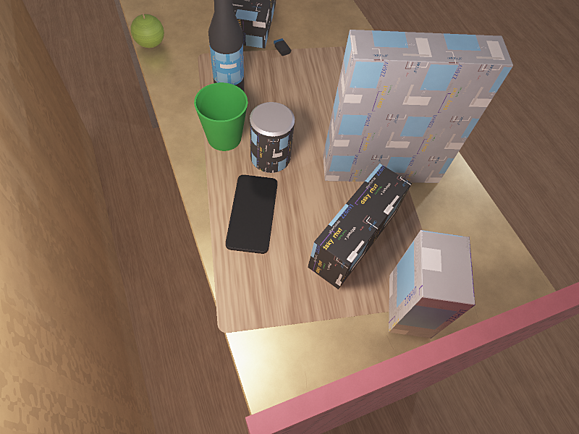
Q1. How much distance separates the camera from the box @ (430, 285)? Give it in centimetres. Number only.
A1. 55

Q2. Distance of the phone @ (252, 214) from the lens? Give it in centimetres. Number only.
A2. 75

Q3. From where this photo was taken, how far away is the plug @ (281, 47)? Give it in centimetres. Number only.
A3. 96

